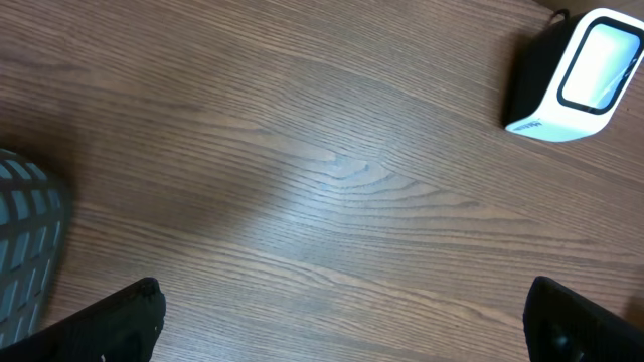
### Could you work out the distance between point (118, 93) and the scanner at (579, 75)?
Approximately 45.2 cm.

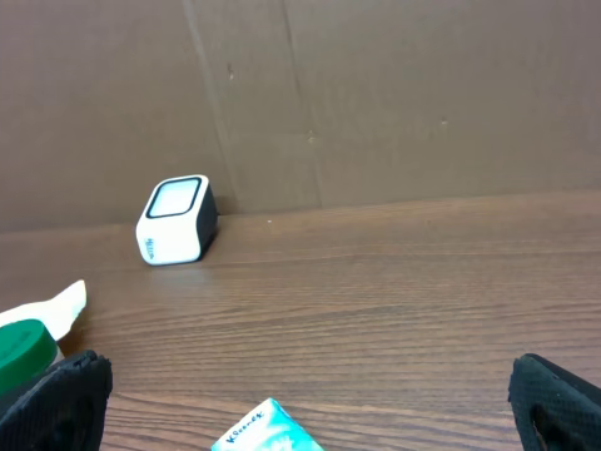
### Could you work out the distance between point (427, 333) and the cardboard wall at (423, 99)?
Approximately 33.4 cm.

